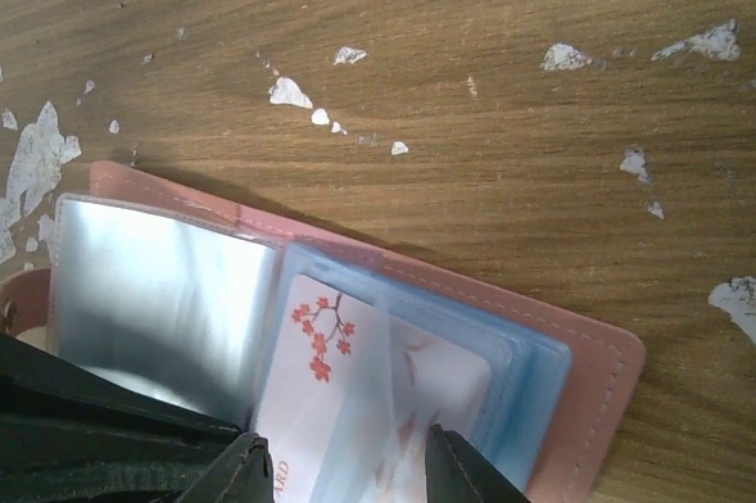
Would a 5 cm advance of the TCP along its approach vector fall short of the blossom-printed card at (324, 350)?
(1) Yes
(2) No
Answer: (2) No
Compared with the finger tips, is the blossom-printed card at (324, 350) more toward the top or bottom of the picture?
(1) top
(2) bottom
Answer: (1) top
